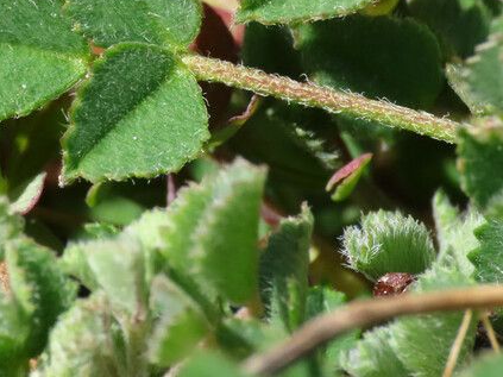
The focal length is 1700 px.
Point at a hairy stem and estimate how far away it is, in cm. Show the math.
Location: (321, 98)
Edges: (183, 60), (457, 131)
Size in the image = sqrt((457 - 183)**2 + (131 - 60)**2) = 283 px
Actual size ~ 1.4 cm
Depth = focal length * actual size / size in the image = 1700 * 1.4 / 283 = 8.4 cm
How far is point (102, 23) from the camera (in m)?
0.085
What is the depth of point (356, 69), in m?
0.089
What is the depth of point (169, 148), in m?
0.082
